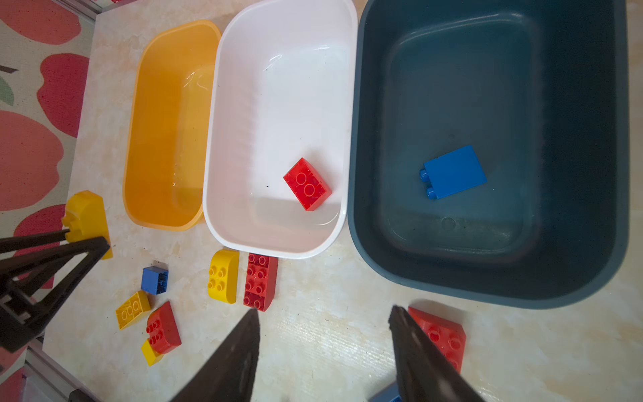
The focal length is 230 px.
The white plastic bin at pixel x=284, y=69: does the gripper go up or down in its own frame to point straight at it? up
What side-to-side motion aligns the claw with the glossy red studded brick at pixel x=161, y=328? left by 236 mm
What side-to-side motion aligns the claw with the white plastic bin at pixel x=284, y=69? left by 49 mm
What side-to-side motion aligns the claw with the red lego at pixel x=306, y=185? left by 17 mm
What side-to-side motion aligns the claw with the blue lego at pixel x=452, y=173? right by 108 mm
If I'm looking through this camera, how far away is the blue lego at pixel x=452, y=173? approximately 187 mm
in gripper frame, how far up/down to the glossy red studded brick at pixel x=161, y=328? down by 228 mm
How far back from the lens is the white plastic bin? approximately 298 mm
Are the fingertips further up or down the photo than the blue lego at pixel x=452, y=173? down
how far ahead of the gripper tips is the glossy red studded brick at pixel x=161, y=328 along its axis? approximately 150 mm
